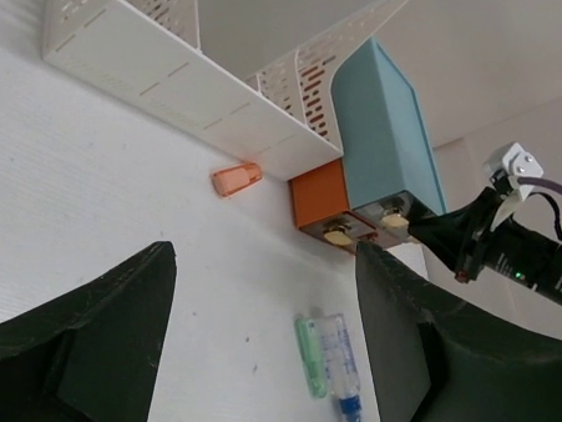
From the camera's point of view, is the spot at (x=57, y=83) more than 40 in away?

No.

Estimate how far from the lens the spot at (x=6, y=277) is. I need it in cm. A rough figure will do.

29 cm.

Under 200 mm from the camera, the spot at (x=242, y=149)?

No.

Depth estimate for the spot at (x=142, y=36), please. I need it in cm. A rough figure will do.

36 cm.

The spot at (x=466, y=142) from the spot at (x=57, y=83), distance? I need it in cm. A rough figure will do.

88 cm.

